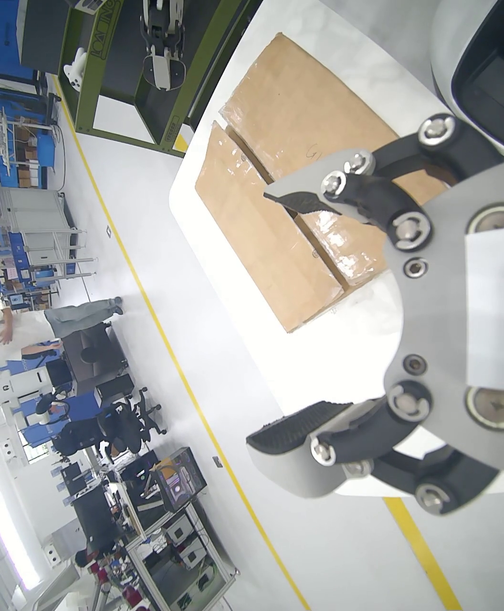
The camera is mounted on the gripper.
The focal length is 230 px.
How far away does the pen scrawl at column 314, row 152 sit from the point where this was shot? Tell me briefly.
Roughly 25.7 cm from the viewpoint.
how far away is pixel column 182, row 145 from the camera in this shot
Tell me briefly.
Depth: 145.7 cm.
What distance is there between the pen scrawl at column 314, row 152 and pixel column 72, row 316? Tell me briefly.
Roughly 293.1 cm in a straight line.
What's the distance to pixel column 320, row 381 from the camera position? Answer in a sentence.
The camera is 50.6 cm from pixel column 320, row 381.
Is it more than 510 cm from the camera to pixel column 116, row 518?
No.
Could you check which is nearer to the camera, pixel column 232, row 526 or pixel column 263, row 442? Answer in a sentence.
That would be pixel column 263, row 442.
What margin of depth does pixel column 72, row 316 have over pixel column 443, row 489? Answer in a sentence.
Pixel column 72, row 316 sits 229.5 cm further back.
